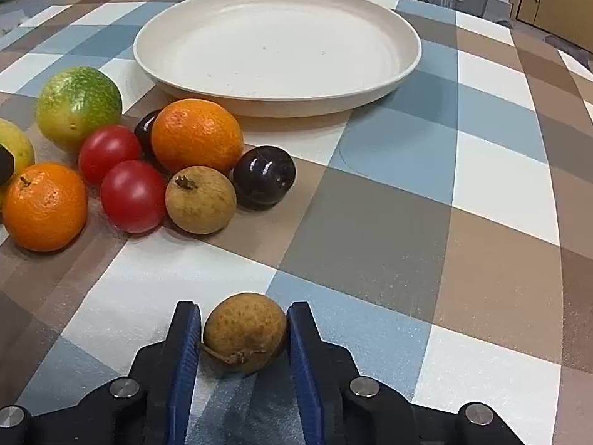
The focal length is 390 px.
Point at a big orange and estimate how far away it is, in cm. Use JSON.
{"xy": [44, 210], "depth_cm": 15.6}
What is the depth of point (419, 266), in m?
0.15
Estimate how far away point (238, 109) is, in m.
0.20
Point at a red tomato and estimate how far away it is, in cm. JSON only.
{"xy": [131, 191], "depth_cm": 16.3}
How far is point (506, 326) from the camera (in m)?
0.13
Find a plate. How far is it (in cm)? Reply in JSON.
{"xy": [294, 49], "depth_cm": 27.8}
